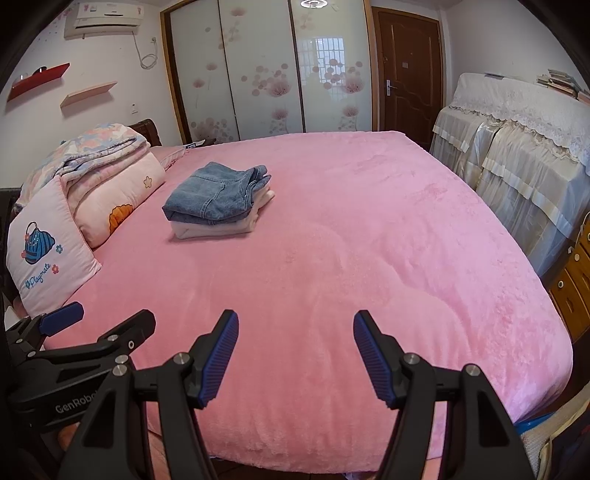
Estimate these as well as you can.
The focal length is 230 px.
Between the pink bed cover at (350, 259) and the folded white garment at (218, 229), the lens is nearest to the pink bed cover.
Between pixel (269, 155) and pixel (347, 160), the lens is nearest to pixel (347, 160).
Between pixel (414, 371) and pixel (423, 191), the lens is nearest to pixel (414, 371).
